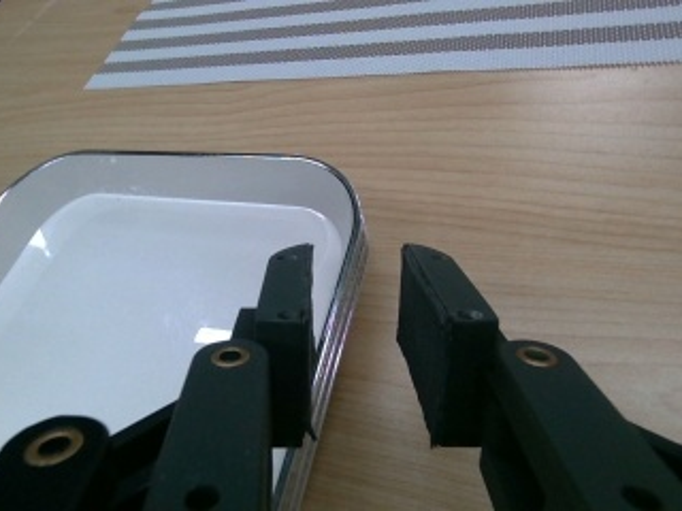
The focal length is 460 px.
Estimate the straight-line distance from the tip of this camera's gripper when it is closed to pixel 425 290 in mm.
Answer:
30

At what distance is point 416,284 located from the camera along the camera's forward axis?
0.296 ft

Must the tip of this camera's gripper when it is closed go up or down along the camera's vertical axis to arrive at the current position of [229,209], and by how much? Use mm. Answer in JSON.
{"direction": "up", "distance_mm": 26}

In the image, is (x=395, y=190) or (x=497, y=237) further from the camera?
(x=395, y=190)

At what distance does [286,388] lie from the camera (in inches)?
3.02

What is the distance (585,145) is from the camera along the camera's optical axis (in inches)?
6.72

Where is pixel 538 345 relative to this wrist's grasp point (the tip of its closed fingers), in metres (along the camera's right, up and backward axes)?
(0.028, -0.006, 0.038)

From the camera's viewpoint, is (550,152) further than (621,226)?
Yes

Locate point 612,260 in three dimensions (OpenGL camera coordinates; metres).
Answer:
(0.083, -0.002, -0.145)

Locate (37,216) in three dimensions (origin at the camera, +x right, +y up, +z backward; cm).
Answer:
(-12.5, 1.6, -18.3)

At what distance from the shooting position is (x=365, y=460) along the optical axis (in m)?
0.128

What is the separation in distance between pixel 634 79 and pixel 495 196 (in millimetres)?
76

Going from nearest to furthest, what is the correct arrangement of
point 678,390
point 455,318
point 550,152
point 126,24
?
point 455,318
point 678,390
point 550,152
point 126,24

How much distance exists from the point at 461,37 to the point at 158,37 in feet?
0.629

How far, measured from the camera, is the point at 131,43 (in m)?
0.297

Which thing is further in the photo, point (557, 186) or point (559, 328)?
point (557, 186)

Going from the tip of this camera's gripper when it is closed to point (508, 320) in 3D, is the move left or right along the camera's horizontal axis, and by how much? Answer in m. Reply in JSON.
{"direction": "right", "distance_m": 0.047}

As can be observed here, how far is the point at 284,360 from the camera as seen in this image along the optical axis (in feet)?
0.247

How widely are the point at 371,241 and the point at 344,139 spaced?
0.056m

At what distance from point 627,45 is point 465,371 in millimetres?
185

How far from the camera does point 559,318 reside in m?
0.138

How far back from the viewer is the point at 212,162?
16.7 cm

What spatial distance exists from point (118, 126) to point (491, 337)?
0.241 meters

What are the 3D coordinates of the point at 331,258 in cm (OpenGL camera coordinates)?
(-0.4, -0.1, -16.3)

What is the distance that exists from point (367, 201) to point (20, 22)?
0.376 m

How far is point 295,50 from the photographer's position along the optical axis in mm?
247

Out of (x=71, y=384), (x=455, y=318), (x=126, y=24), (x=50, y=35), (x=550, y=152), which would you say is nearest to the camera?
(x=455, y=318)
